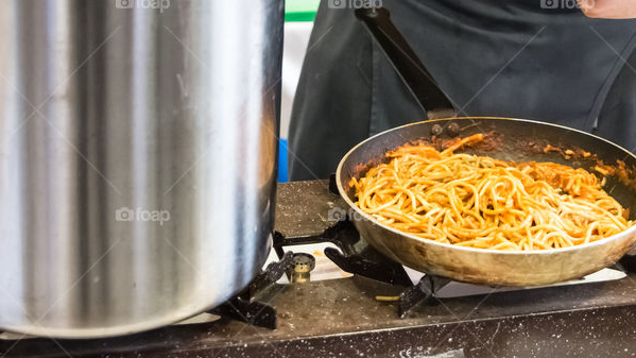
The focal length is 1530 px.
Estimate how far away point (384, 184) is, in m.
1.508
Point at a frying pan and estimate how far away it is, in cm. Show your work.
Location: (508, 148)
Opposite edges: (383, 132), (632, 243)
Size in the image = √((632 − 383)² + (243 − 132)²) = 273 px
Actual size ≈ 27.1 cm
Depth = focal length × actual size / size in the image = 1530 × 27.1 / 273 = 151.9 cm
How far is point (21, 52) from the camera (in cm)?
117.3
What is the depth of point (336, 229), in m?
1.477
